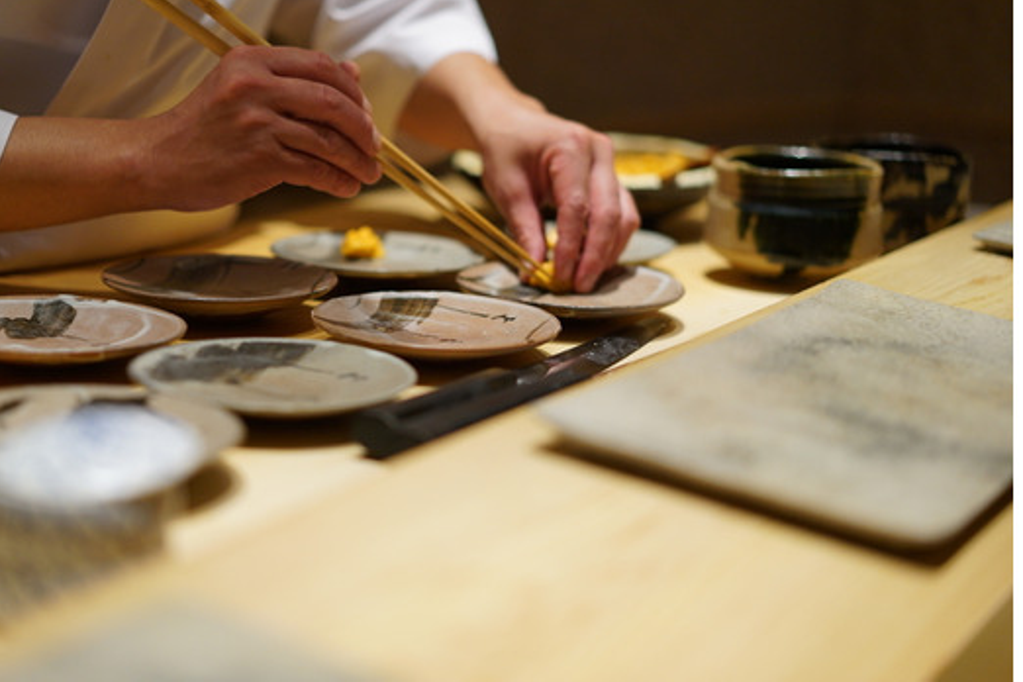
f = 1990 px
In terms of distance from the camera, does the ceramic plate at <59, 404> exceed the small ceramic cup at <75, 502>? Yes or no?
Answer:
yes
I'd like the distance from the camera to the dark glazed bowl at <794, 210>. Measure in cm.
Answer:
Roughly 127.9 centimetres.
Estimate the distance that separates the dark glazed bowl at <794, 210> and the wooden chopsticks at <389, 149>. Measure in cm.
Answer:
They're about 27.2 centimetres apart.
The black ceramic bowl at <912, 183> is how far from the camera? Measure in cm.
Answer:
That's 139.5 centimetres.
